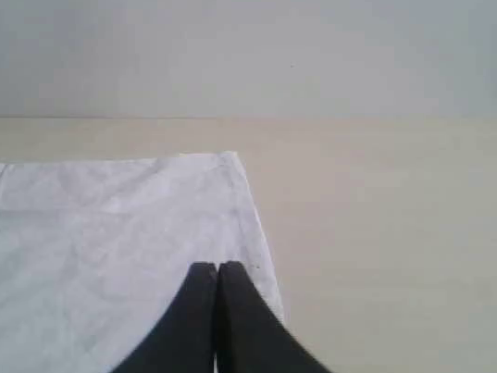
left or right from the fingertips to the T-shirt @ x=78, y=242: left
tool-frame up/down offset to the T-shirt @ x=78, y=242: 13.8 centimeters down
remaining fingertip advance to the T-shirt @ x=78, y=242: 27.5 centimeters
